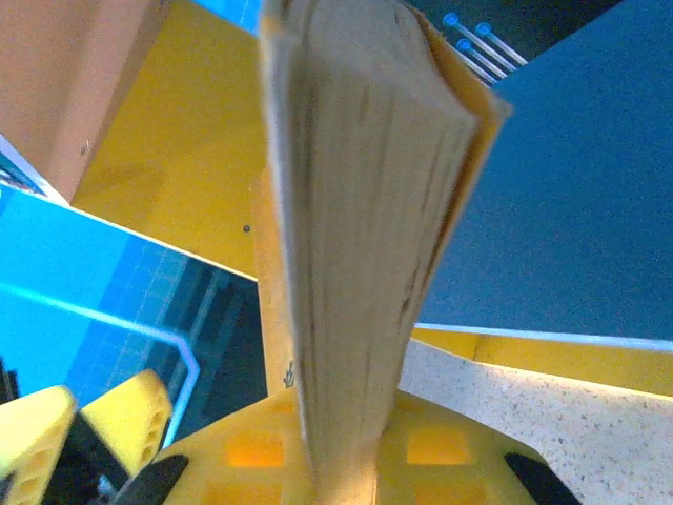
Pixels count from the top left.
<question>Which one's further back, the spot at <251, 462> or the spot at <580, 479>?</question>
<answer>the spot at <580, 479></answer>
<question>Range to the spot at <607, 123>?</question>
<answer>208 mm</answer>
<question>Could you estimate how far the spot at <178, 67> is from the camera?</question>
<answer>329 mm</answer>
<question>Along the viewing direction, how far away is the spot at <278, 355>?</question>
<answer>157 mm</answer>
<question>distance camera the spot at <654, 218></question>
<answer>169 mm</answer>
